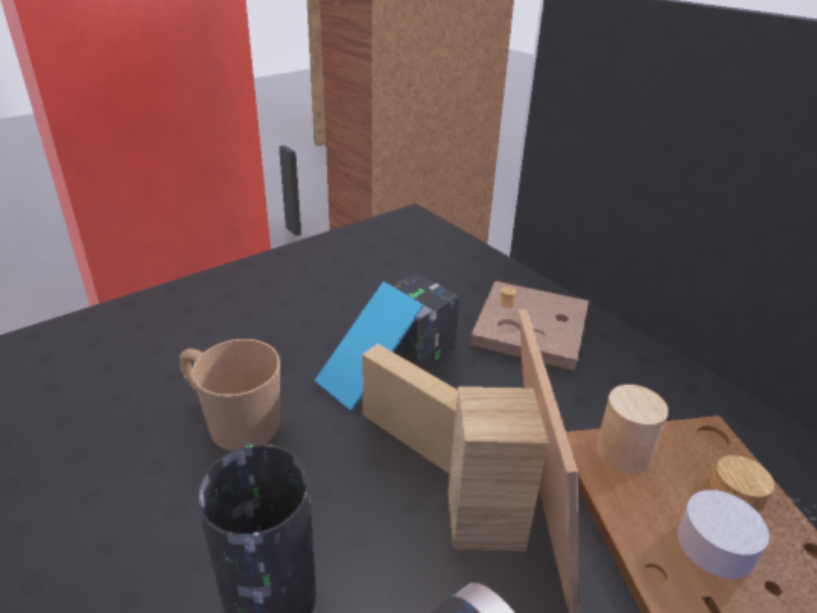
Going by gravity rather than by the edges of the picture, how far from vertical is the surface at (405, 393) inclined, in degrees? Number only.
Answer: 0
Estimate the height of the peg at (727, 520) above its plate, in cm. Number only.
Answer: 3
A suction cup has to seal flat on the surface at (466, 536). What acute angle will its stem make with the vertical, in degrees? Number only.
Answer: 90
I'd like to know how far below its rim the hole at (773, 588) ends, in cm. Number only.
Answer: 1
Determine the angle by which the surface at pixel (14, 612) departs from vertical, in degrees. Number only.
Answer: 90
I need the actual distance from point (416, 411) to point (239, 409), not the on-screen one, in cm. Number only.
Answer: 15
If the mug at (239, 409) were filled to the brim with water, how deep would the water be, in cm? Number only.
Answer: 6
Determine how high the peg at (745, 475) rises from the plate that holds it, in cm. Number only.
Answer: 2
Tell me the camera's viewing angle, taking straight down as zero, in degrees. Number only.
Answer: 55
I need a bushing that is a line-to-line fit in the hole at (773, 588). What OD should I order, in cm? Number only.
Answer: 1
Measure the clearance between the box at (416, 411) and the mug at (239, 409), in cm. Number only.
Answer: 7
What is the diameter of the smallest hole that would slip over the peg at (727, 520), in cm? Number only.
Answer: 5
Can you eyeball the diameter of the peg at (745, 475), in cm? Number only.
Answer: 4
